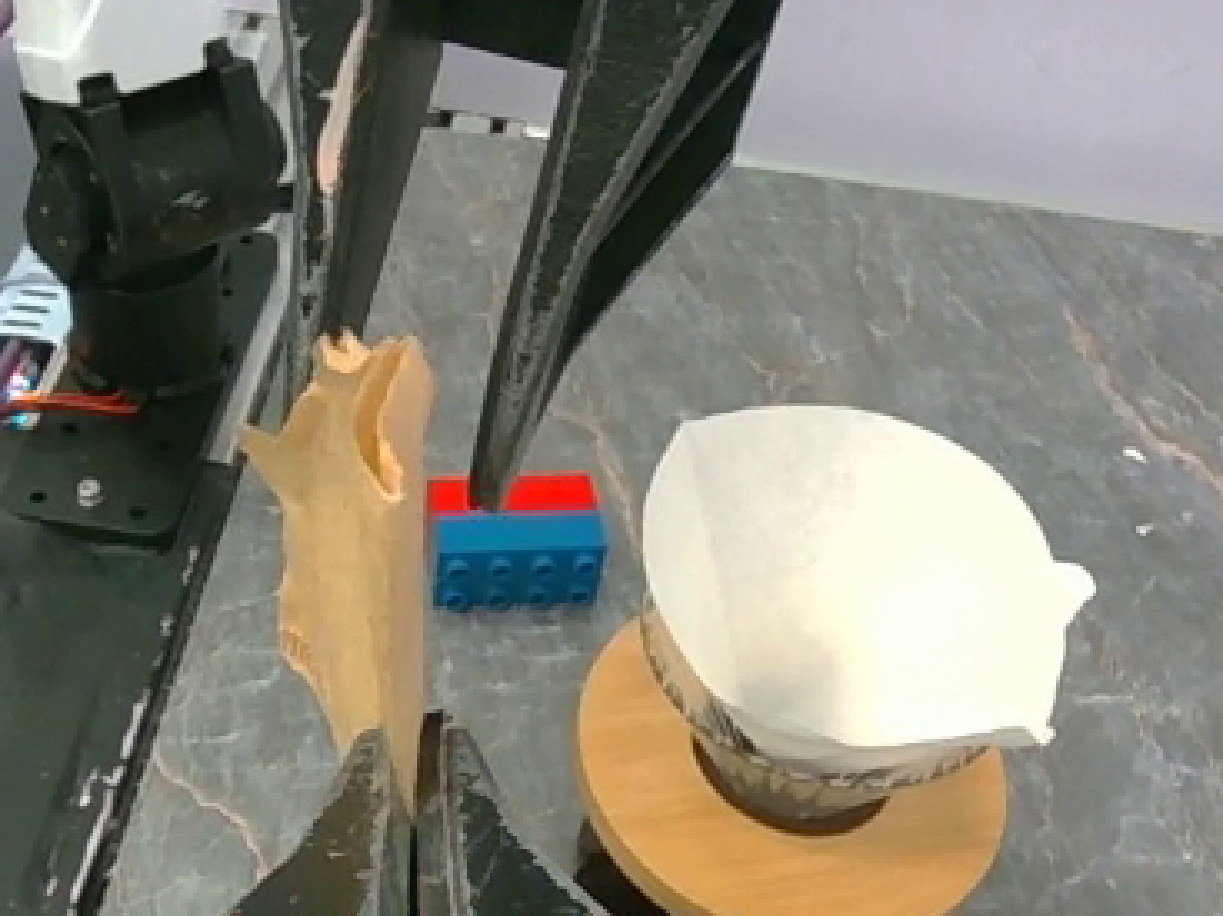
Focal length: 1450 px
the paper @ (868, 597) est. width ... 10.1 centimetres
estimated depth of the paper @ (868, 597) ... 35.2 centimetres
